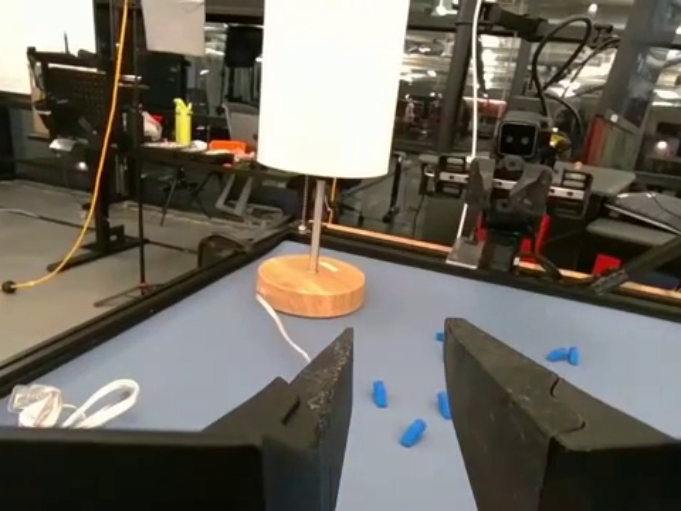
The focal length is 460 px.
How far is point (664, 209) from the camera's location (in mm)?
1106

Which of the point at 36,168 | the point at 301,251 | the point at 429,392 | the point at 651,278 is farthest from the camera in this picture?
the point at 36,168

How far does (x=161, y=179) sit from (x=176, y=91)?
76.4cm

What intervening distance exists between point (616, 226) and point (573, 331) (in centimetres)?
55.6

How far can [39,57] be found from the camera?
2.223 metres

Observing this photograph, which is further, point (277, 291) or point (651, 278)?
point (651, 278)

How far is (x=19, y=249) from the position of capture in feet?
9.777

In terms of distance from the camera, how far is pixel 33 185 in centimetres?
444.6

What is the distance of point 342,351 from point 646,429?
0.048 m

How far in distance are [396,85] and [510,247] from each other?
34.4cm

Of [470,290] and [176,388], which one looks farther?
[470,290]

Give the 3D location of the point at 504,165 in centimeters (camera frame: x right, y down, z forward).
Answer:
(20.4, -11.2, 57.0)

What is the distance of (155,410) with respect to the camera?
1.148ft

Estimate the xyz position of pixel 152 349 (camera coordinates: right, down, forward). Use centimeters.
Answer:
(-17.5, 8.8, 42.9)

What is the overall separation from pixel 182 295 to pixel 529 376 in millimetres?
511

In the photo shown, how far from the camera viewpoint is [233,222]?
372.2cm

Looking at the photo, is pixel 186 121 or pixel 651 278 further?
pixel 186 121

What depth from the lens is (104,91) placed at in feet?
7.258

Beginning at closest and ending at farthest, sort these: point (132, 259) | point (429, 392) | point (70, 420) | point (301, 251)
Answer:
point (70, 420) < point (429, 392) < point (301, 251) < point (132, 259)

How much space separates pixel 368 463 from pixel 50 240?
11.505 ft

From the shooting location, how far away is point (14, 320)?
2.171 m

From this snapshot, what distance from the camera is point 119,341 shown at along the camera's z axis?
17.15 inches

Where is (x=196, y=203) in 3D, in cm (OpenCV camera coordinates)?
(-121.7, -43.8, 390.3)
